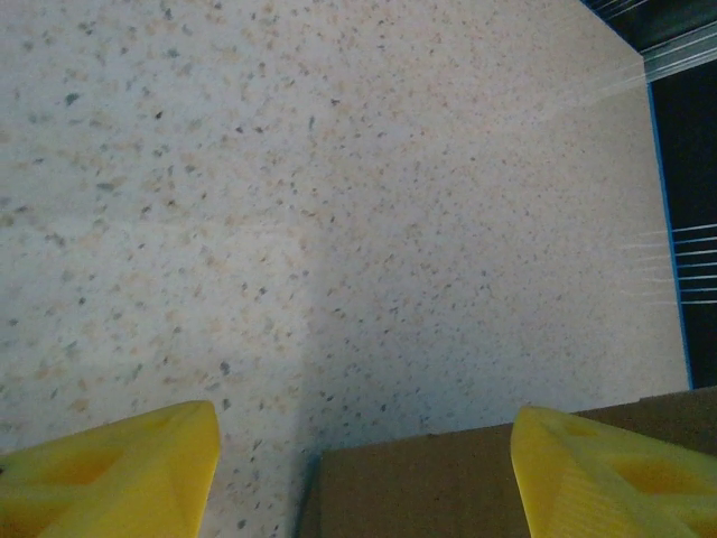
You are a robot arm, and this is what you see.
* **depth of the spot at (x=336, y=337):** 7 in
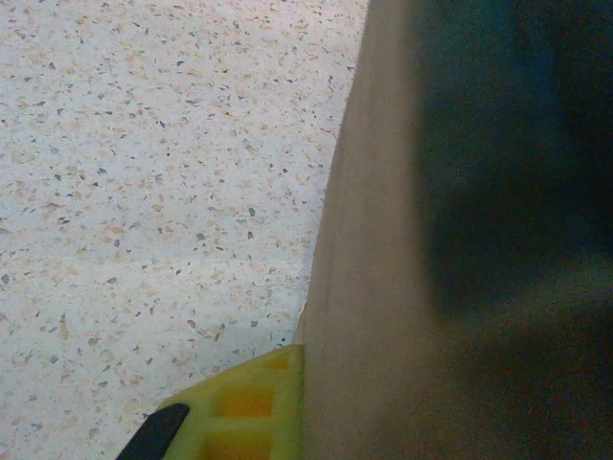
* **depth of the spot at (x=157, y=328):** 6 in
